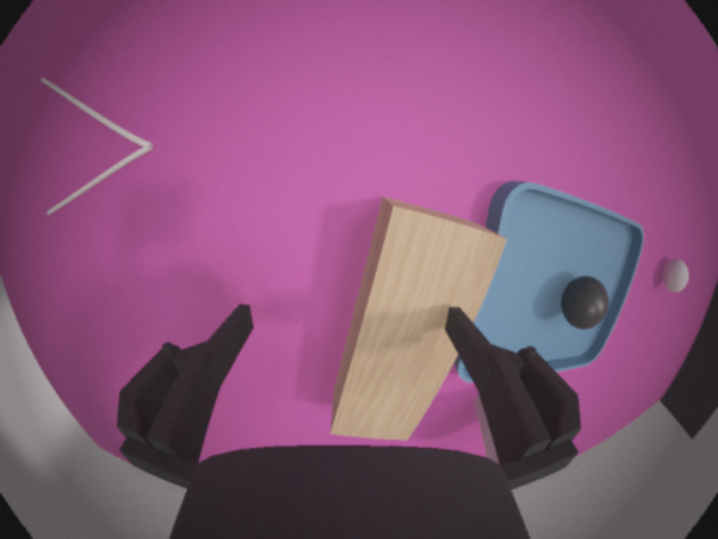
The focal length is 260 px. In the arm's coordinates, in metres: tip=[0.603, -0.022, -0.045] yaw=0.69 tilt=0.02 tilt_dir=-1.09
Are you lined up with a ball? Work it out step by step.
Ball: pixel (585, 302)
Spot straight below the gripper: (350, 280)
Offset right in the picture ~ 0.168 m
Offset up in the picture ~ -0.002 m
Picture right, in the arm's axes = (cos(yaw), sin(yaw)) = (cos(0.69), sin(0.69)) = (0.771, 0.637)
Picture up, in the arm's axes = (-sin(yaw), cos(yaw)) = (-0.637, 0.771)
Move = offset right * picture right + offset up * picture up = 0.168 * (0.771, 0.637) + (-0.002) * (-0.637, 0.771) = (0.131, 0.105) m
New position = tip + move = (0.603, -0.022) + (0.131, 0.105) = (0.734, 0.083) m
Length of the move = sqrt(0.131**2 + 0.105**2) = 0.168 m
Lined up (within 0.02 m)? 0.168 >= 0.02, so no
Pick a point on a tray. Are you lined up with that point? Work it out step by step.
Tray: pixel (547, 265)
Spot straight below the gripper: (350, 280)
Offset right in the picture ~ 0.149 m
Offset up in the picture ~ 0.014 m
Picture right, in the arm's axes = (cos(yaw), sin(yaw)) = (cos(0.69), sin(0.69)) = (0.771, 0.637)
Picture up, in the arm's axes = (-sin(yaw), cos(yaw)) = (-0.637, 0.771)
Move = offset right * picture right + offset up * picture up = 0.149 * (0.771, 0.637) + 0.014 * (-0.637, 0.771) = (0.106, 0.106) m
New position = tip + move = (0.603, -0.022) + (0.106, 0.106) = (0.709, 0.084) m
Length of the move = sqrt(0.106**2 + 0.106**2) = 0.150 m
Lined up (within 0.02 m)? 0.150 >= 0.02, so no
